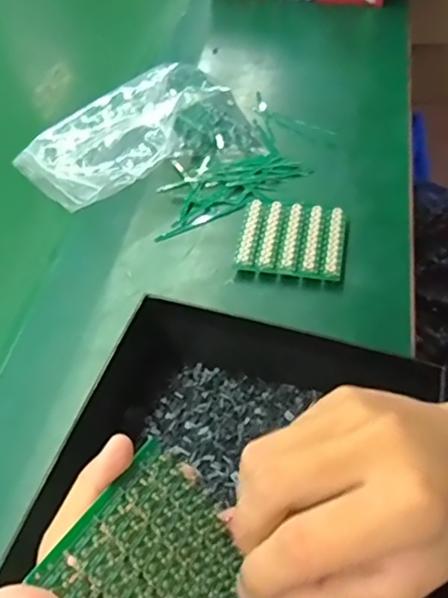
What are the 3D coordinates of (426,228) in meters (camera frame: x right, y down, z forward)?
(0.331, -0.116, 0.951)

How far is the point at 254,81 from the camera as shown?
2.244 ft

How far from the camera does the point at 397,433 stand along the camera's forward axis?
206 mm

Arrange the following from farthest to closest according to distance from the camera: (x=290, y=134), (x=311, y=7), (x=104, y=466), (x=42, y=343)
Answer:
(x=311, y=7) > (x=290, y=134) > (x=42, y=343) > (x=104, y=466)

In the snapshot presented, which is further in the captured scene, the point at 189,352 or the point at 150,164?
the point at 150,164

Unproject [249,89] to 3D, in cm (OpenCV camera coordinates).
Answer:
(3.0, -23.9, 67.0)

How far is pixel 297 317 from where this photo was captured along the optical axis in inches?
18.15

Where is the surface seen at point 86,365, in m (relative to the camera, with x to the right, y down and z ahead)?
(-0.098, 0.047, 0.436)

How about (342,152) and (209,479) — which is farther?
(342,152)

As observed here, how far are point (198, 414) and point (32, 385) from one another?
0.441 ft

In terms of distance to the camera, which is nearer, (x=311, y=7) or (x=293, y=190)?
(x=293, y=190)

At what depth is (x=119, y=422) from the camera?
366mm

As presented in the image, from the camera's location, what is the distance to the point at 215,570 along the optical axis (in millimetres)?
238

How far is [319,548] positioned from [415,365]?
15.5 centimetres

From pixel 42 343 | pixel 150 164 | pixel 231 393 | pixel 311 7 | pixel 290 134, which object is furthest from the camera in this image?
pixel 311 7

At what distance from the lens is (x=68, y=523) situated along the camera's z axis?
0.213 metres

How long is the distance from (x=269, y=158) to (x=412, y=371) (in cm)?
31.3

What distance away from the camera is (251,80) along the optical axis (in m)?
0.688

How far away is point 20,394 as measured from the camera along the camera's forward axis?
426 mm

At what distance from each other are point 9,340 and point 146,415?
0.155 metres

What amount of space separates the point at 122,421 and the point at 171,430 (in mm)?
31

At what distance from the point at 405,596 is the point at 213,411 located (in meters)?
0.171

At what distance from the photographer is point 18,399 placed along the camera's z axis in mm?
425
